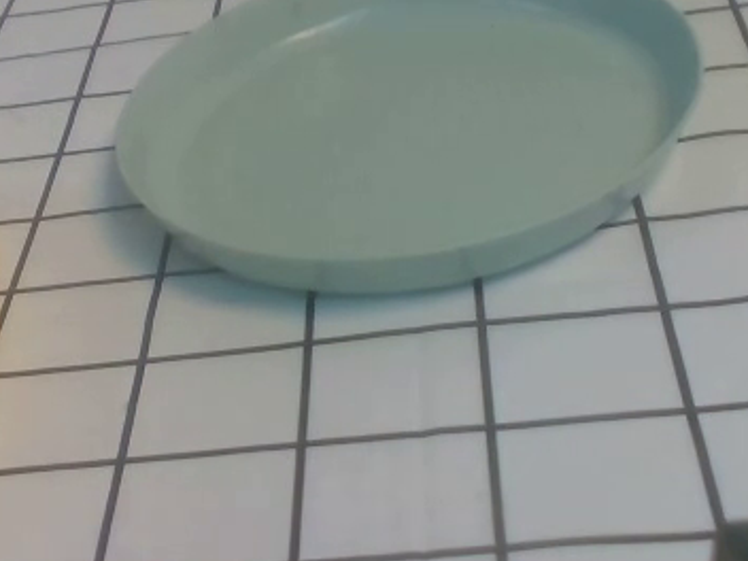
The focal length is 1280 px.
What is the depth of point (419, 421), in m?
0.363
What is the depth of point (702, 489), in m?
0.325
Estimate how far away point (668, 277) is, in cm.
39.3
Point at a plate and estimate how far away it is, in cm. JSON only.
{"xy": [432, 120], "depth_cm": 48.5}
